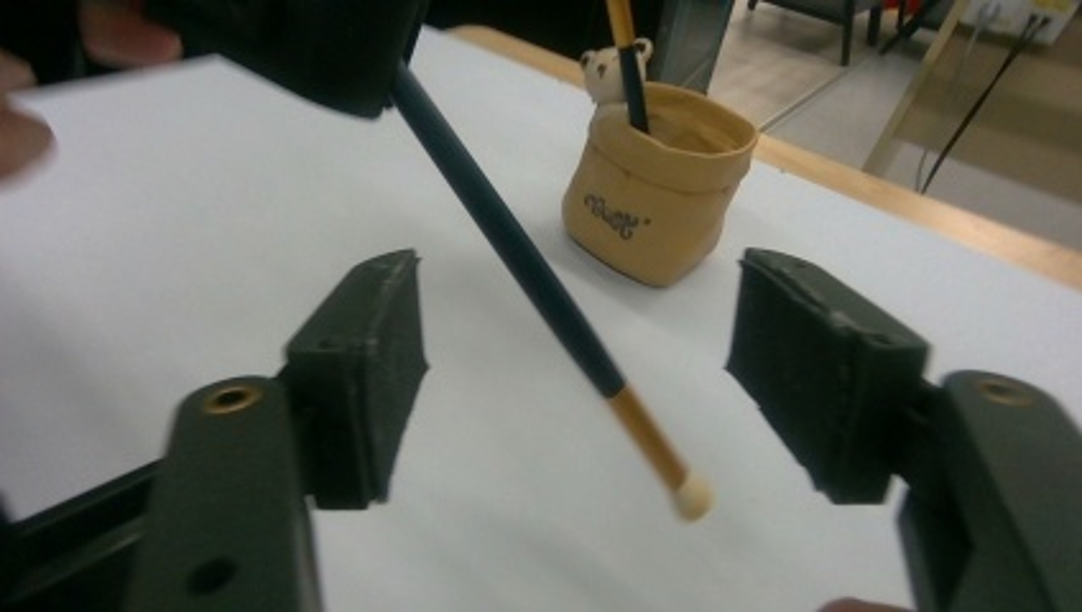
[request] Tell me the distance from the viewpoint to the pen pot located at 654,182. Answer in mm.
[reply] about 248 mm
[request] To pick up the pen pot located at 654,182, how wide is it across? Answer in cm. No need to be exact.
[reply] about 8 cm
